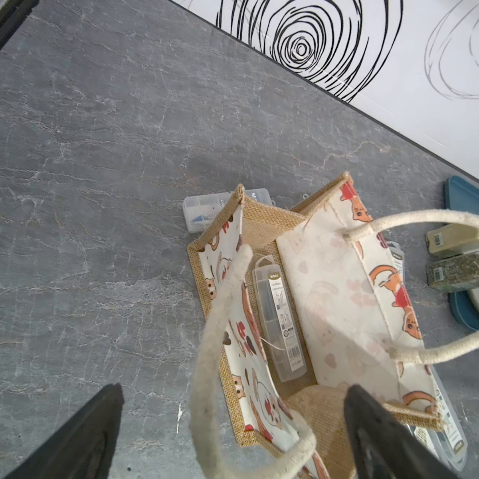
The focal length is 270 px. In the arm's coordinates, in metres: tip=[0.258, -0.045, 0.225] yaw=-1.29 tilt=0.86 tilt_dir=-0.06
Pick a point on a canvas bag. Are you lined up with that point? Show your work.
Canvas bag: at (349, 298)
Where the gripper would land, going straight down: (222, 388)
Offset right in the picture: about 0.188 m
Offset up in the picture: about 0.058 m
Picture right, in the arm's axes = (cos(yaw), sin(yaw)) = (cos(-1.29), sin(-1.29)) = (0.277, -0.961)
Picture up, in the arm's axes = (-sin(yaw), cos(yaw)) = (0.961, 0.277)
Move = offset right * picture right + offset up * picture up = 0.188 * (0.277, -0.961) + 0.058 * (0.961, 0.277) = (0.108, -0.165) m
Target = tip + move = (0.258, -0.045) + (0.108, -0.165) = (0.366, -0.210) m
Distance to move = sqrt(0.108^2 + (-0.165)^2) = 0.197 m
Lined up (within 0.02 m)? 0.197 >= 0.02, so no
